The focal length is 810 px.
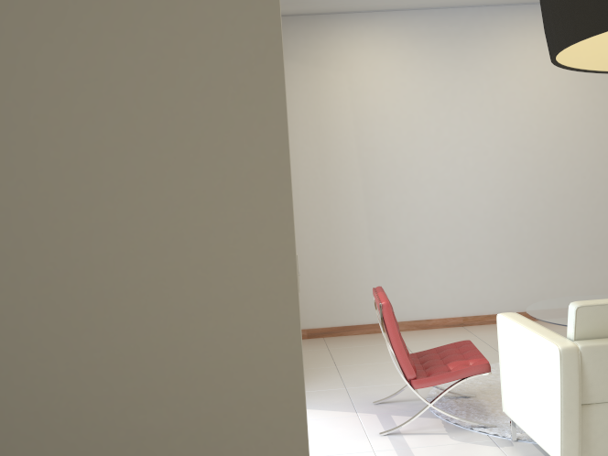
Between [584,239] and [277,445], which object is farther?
[584,239]

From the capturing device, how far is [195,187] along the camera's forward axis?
213 centimetres

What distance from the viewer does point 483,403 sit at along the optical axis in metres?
5.51

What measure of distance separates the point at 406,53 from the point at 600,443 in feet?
16.1

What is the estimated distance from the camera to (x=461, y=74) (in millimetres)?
8009

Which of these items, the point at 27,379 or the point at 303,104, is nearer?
the point at 27,379

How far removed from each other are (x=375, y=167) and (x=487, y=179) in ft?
3.73

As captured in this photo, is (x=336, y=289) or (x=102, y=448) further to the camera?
(x=336, y=289)

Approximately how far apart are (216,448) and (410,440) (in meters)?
2.93

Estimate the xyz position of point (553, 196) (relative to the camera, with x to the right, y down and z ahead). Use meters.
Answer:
(2.52, -0.32, 8.14)

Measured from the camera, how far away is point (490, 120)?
26.4 ft

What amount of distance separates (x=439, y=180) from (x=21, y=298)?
6334 mm

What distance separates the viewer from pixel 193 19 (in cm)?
210

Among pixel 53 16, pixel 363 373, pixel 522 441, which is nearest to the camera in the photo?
pixel 53 16

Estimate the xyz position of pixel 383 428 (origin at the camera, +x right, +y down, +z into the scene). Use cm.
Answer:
(50, 125, 516)

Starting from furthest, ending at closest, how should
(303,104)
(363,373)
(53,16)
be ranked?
(303,104) > (363,373) > (53,16)

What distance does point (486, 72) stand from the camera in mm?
8023

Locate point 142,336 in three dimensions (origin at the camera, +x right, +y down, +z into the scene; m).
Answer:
(-0.42, 0.28, 2.14)

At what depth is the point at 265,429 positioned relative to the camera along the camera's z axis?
2.18 m

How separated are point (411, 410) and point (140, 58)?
3939 millimetres

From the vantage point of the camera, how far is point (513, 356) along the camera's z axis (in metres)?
4.50

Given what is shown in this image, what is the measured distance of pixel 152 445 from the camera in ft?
7.09

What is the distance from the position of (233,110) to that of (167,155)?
0.21 m
